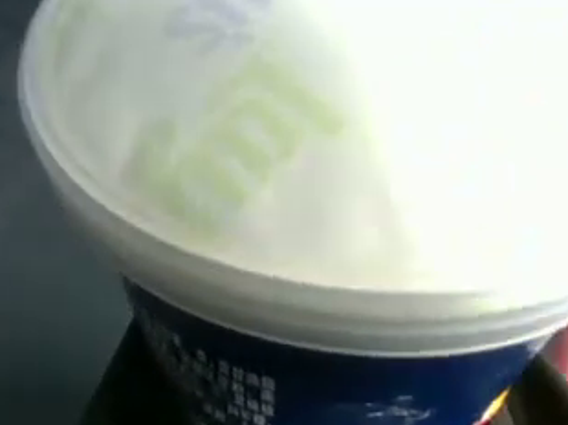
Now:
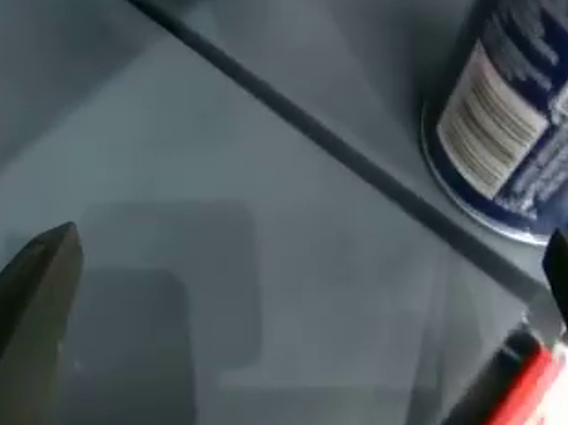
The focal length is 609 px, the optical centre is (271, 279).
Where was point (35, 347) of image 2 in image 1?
on the gripper
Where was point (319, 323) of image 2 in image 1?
out of view
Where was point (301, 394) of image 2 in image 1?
out of view
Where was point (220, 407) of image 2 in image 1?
out of view
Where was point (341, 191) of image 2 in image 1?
out of view
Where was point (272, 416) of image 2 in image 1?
out of view
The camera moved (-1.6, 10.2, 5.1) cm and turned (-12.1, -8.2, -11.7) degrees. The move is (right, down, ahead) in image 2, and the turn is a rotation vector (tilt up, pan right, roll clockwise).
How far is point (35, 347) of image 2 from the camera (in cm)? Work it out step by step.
Match in image 1: it moves with the camera, so can't triangulate
Estimated depth ≈ 10.1 cm
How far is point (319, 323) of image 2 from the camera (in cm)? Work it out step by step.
Match in image 1: out of view, so can't triangulate
Estimated depth ≈ 15.9 cm
